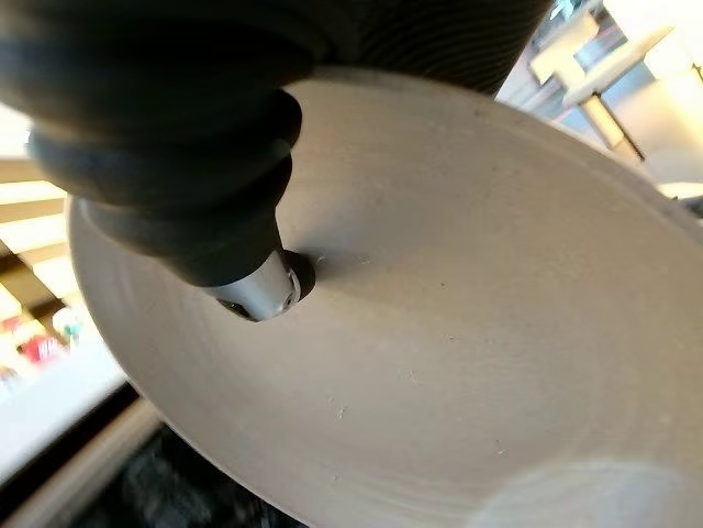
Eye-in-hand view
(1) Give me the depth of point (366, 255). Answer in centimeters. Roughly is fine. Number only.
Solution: 11
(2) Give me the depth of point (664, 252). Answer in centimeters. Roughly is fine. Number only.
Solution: 6
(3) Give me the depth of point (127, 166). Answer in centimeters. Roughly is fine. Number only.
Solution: 4
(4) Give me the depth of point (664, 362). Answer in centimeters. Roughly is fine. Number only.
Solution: 8
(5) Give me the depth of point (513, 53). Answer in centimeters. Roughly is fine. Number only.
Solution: 8
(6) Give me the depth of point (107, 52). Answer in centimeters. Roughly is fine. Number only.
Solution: 4
